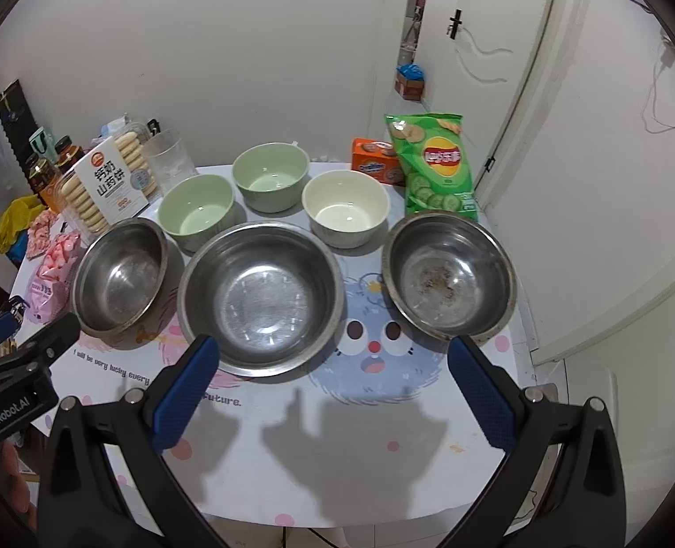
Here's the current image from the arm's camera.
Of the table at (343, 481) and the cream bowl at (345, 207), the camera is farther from the cream bowl.
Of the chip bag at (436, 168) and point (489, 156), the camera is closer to the chip bag at (436, 168).
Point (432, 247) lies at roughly 36.8 centimetres from the camera.
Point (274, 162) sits 41.4 centimetres from the camera.
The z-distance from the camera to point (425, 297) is 34.2 centimetres.
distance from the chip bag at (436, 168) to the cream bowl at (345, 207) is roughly 15.0 centimetres
